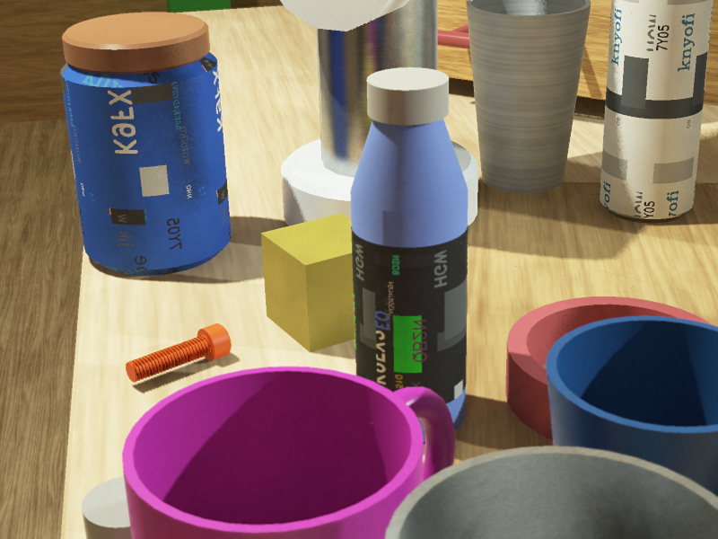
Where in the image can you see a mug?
(282, 456)

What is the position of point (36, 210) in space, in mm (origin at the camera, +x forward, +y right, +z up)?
(2753, -747, 136)

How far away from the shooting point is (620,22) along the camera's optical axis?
63.5 centimetres

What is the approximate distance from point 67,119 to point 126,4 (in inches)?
109.87

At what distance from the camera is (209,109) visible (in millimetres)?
612

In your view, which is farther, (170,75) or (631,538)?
(170,75)

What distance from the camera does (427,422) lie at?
38.3 cm

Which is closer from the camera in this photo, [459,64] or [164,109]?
[164,109]

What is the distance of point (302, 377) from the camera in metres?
0.37

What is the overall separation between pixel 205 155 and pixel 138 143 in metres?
0.04

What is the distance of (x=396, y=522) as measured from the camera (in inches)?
10.54

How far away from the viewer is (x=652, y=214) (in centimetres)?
66.5

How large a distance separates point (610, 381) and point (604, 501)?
93 mm

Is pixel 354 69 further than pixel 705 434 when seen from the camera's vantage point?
Yes

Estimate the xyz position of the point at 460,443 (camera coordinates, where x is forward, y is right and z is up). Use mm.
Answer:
(474, 41, -69)

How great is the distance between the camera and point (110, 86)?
58.4cm

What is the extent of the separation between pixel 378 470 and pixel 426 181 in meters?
0.12

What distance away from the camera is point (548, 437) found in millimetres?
474

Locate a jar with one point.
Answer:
(146, 141)
